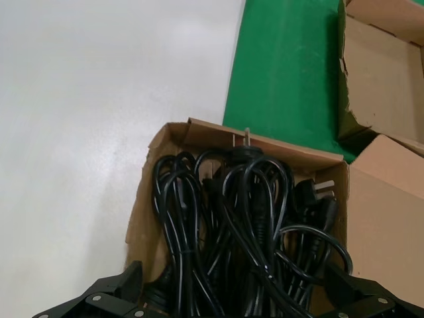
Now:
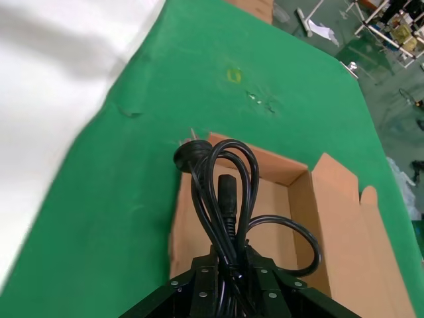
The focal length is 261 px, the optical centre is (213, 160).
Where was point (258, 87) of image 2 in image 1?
out of view
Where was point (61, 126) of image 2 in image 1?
out of view
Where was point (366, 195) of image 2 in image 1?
out of view
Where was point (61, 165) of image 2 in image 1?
[244, 9]
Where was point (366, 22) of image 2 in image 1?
out of view
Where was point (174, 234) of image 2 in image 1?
[343, 58]
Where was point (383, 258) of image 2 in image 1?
out of view
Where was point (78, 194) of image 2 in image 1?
[260, 32]
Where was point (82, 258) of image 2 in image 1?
[272, 76]
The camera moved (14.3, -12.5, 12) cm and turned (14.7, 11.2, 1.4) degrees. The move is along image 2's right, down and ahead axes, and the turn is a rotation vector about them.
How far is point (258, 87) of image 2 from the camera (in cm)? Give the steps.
In image 1: out of view, so can't triangulate
Depth by eye ≈ 56.3 cm
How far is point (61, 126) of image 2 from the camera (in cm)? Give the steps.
In image 1: out of view, so can't triangulate
Depth by eye ≈ 33.4 cm
